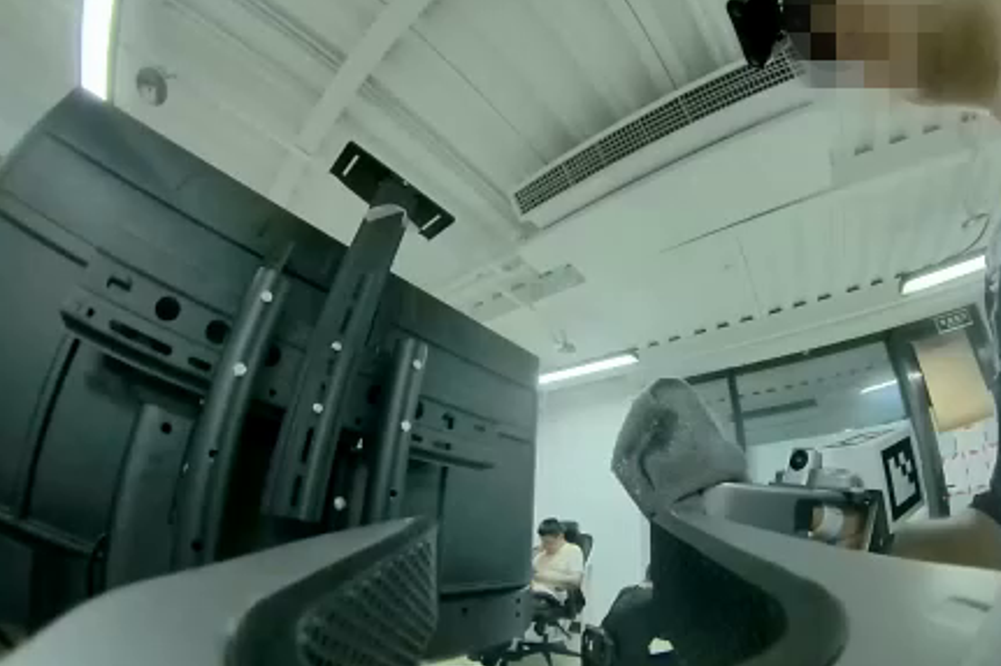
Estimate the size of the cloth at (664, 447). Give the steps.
Physical span ~ 6.7 cm
Edges: (632, 406), (700, 491)
Apparent span = sqrt((700 - 632)**2 + (491 - 406)**2) = 109 px
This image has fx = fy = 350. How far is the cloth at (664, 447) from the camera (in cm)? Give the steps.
Distance = focal length * physical span / apparent span = 350 * 6.7 / 109 = 21.5 cm
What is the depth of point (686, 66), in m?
1.221
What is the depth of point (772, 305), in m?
2.903
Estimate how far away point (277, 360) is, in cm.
38.3
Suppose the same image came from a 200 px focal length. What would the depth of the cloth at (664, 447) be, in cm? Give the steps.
Distance = focal length * physical span / apparent span = 200 * 6.7 / 109 = 12.3 cm
